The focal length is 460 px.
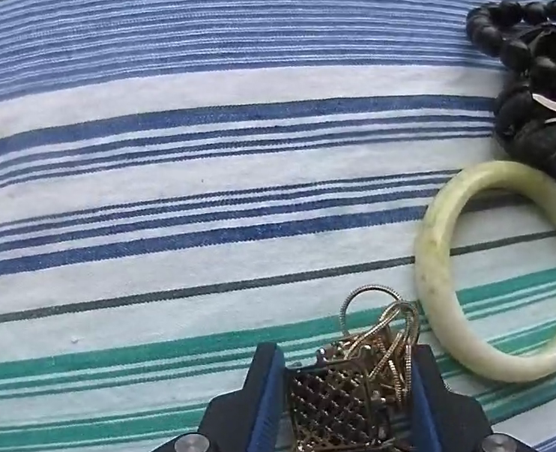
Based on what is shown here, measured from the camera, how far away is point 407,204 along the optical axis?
0.150m

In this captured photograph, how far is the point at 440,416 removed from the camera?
0.283ft

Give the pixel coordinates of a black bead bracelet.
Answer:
(525, 43)

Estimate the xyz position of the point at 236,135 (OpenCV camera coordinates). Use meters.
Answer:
(-0.014, -0.029, 0.148)

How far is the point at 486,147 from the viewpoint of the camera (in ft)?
0.525

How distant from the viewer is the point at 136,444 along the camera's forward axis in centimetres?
12.1

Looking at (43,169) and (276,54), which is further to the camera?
(276,54)

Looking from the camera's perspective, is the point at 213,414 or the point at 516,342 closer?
the point at 213,414

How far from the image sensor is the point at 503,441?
7.3 centimetres

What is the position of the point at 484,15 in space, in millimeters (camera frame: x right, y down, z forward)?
(79, -85, 158)

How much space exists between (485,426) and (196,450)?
5.7 centimetres

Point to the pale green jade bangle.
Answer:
[509, 268]

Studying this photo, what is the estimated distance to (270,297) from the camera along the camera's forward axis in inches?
5.38

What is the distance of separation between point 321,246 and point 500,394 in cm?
8.1

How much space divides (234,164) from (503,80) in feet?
0.381

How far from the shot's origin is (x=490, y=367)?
131mm

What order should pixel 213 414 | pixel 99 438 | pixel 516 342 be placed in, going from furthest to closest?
pixel 516 342 > pixel 99 438 > pixel 213 414

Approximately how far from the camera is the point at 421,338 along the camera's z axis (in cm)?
14.0

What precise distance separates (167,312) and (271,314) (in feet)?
0.101
